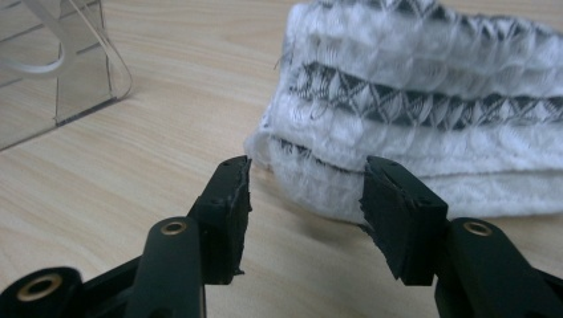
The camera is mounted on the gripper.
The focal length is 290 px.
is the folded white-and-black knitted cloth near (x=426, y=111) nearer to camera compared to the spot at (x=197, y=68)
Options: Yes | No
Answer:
Yes
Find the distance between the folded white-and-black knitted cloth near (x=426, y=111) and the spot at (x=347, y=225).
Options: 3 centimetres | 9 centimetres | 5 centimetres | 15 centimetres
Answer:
5 centimetres
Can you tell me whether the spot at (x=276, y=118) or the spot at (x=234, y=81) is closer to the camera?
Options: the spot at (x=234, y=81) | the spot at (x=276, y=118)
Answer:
the spot at (x=276, y=118)
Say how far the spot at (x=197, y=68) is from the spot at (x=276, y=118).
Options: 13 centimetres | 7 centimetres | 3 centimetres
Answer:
13 centimetres
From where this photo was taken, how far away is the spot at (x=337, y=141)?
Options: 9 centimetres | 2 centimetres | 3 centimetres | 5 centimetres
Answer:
9 centimetres
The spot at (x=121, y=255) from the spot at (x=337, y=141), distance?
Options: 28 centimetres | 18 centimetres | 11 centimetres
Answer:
11 centimetres
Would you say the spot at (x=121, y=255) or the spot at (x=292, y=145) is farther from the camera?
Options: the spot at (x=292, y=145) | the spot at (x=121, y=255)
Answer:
the spot at (x=121, y=255)
